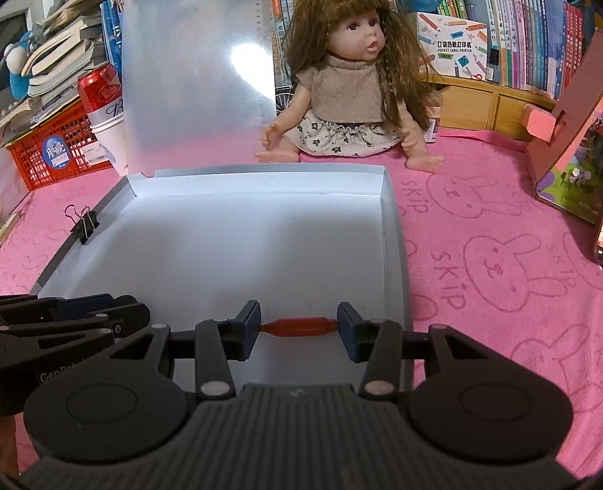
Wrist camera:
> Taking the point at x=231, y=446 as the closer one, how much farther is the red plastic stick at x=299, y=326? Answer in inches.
4.9 in
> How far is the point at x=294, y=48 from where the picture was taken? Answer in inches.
10.8 in
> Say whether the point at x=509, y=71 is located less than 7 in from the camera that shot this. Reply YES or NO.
NO
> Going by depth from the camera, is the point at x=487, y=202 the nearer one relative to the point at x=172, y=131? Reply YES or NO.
YES
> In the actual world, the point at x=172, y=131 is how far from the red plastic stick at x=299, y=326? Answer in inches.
12.7 in
